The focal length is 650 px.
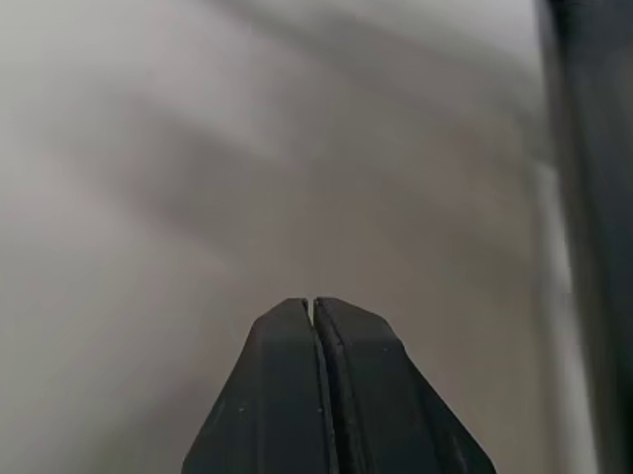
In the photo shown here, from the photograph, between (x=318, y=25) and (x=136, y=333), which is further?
(x=318, y=25)

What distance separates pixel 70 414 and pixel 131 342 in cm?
1.6

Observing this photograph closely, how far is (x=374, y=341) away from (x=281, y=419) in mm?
17

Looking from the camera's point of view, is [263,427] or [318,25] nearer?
[263,427]

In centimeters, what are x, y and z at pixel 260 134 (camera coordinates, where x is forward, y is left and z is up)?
(15.2, 1.3, 2.4)

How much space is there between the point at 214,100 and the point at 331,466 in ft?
0.36

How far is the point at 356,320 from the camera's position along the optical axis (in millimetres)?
83

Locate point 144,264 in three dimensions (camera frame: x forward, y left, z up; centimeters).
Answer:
(11.5, 3.1, -0.5)

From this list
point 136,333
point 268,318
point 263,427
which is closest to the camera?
point 263,427

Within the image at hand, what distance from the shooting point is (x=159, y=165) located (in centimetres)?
13.1

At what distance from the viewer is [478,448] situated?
6.7 cm

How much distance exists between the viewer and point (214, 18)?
0.569 feet

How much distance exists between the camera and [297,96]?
6.61 inches

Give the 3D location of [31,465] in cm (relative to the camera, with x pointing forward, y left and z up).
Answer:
(8.6, 4.0, -3.3)

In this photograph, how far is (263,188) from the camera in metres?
0.14

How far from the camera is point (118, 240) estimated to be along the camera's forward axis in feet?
0.38

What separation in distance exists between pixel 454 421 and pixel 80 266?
70 millimetres

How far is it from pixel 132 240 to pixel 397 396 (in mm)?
67

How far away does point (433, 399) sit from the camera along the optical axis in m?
0.07

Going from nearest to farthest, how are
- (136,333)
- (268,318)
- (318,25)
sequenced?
(268,318), (136,333), (318,25)

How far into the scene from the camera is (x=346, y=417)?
65 mm

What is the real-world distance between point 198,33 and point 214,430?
125 millimetres
